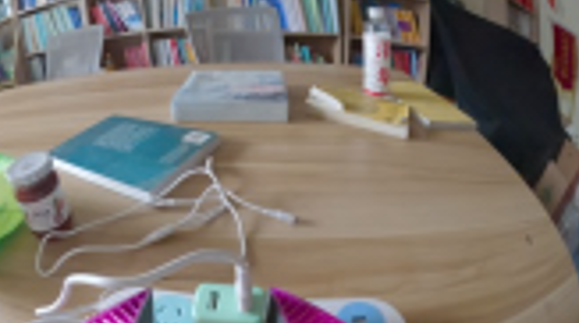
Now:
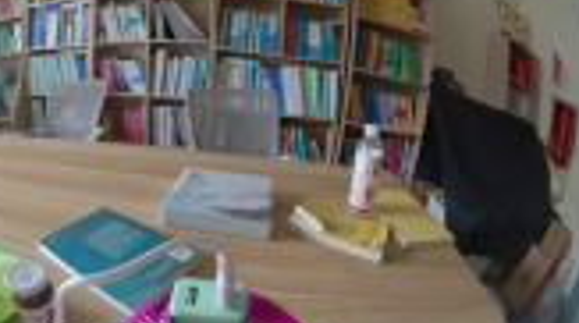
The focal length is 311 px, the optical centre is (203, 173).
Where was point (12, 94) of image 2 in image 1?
[10, 58]
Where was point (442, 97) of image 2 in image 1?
[443, 10]
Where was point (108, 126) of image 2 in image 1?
[110, 66]
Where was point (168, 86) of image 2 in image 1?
[166, 19]
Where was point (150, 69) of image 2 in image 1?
[146, 5]
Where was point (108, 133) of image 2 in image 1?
[111, 69]
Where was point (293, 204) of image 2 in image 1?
[307, 89]
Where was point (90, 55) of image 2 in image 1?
[83, 3]
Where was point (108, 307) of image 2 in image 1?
[122, 197]
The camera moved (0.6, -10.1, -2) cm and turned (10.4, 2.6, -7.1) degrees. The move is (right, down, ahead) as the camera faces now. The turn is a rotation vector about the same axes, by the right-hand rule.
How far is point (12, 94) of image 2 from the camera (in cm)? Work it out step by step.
Match in image 1: (10, 58)
Lens distortion: too large to triangulate
Estimated depth ~ 208.0 cm
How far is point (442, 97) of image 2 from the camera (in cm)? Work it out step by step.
Match in image 1: (443, 10)
Lens distortion: too large to triangulate
Estimated depth ~ 151.9 cm
